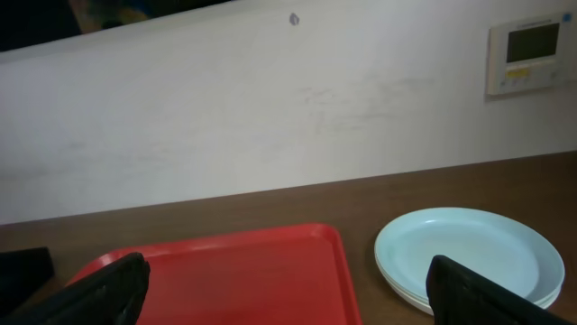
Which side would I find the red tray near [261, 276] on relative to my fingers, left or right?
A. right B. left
B.
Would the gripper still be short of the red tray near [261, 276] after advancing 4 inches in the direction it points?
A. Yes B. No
A.
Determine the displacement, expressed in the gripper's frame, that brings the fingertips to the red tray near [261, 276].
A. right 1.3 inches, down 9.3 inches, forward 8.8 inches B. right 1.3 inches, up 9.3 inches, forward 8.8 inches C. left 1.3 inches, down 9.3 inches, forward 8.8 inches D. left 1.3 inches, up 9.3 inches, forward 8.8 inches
C.
